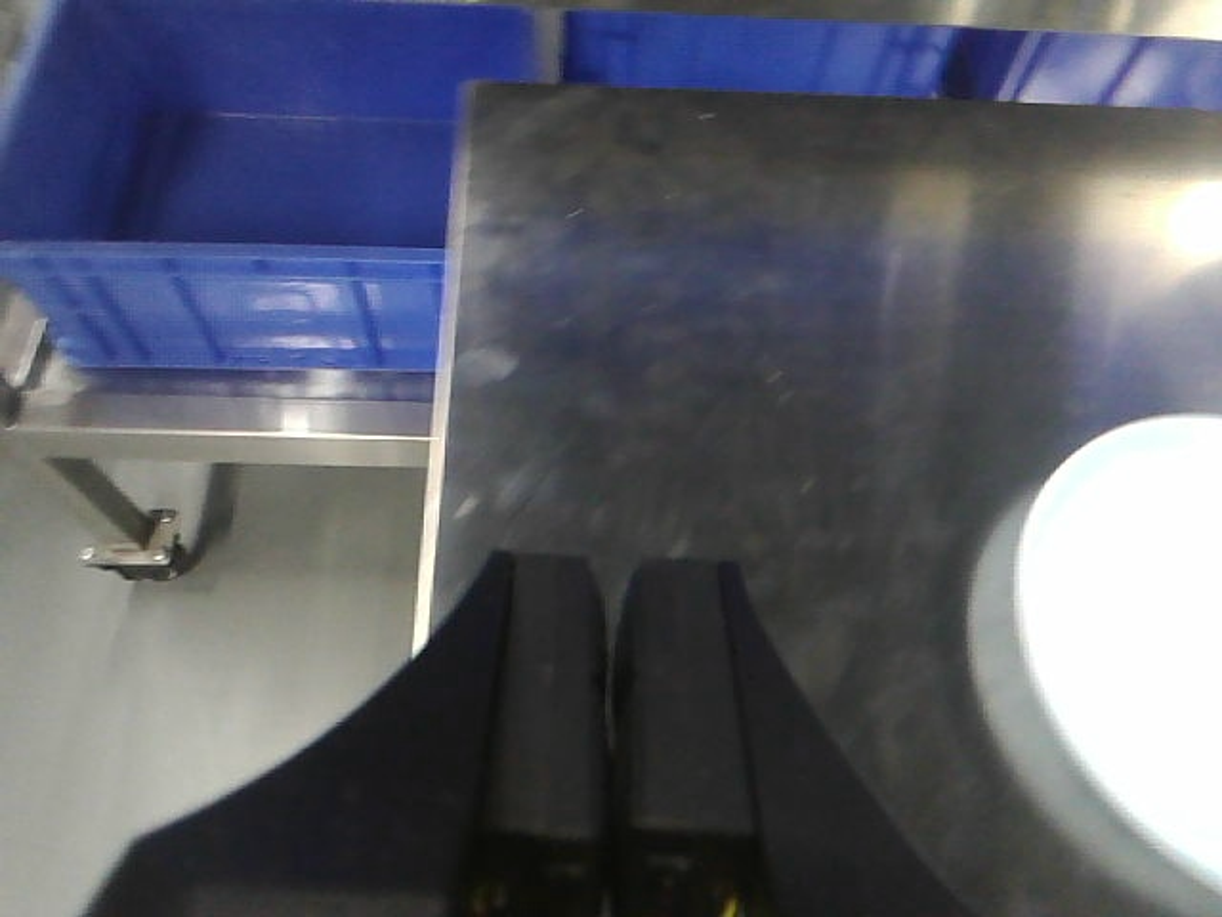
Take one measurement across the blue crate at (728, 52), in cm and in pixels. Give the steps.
Real span ≈ 37.9 cm
Edge pixels: (566, 47), (944, 60)
Apparent span = sqrt((944 - 566)^2 + (60 - 47)^2) = 378 px
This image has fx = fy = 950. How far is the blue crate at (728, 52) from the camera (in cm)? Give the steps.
Distance = focal length * real span / apparent span = 950 * 37.9 / 378 = 95.3 cm
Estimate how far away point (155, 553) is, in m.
1.115
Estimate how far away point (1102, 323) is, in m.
0.421
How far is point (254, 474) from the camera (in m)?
1.285
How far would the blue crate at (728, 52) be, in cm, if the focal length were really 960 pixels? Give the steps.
Distance = focal length * real span / apparent span = 960 * 37.9 / 378 = 96.3 cm
